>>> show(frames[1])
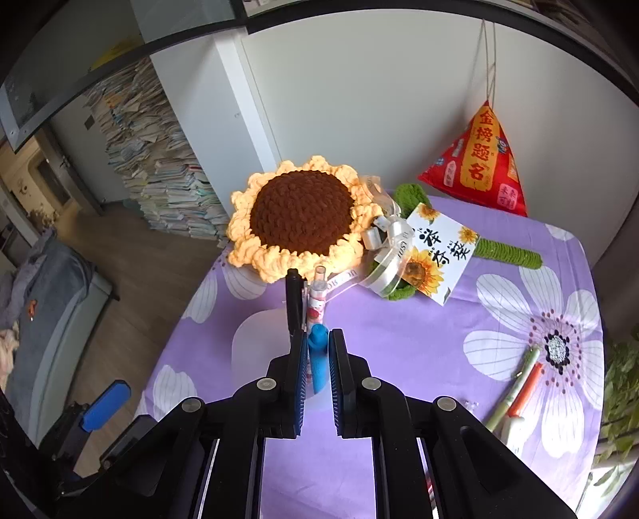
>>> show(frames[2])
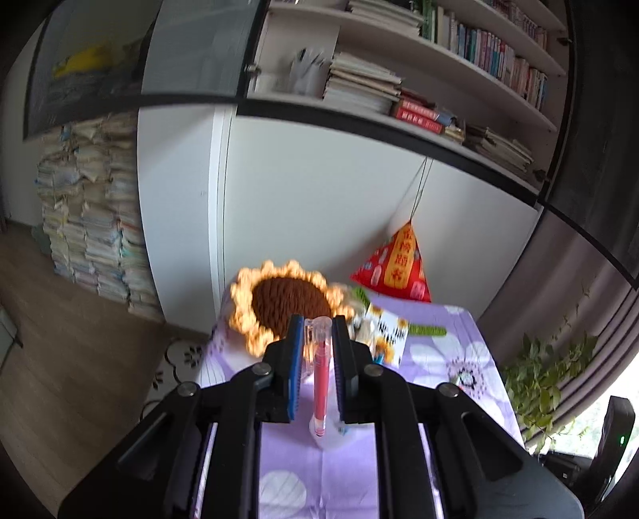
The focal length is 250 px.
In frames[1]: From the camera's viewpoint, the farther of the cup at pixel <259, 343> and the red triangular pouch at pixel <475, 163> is the red triangular pouch.
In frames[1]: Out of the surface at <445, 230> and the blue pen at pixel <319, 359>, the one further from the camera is the surface at <445, 230>.
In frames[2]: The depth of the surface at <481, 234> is 68.5 cm.
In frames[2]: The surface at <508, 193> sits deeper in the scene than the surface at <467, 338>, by 13.3 cm.
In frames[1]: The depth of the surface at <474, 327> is 22.1 cm.
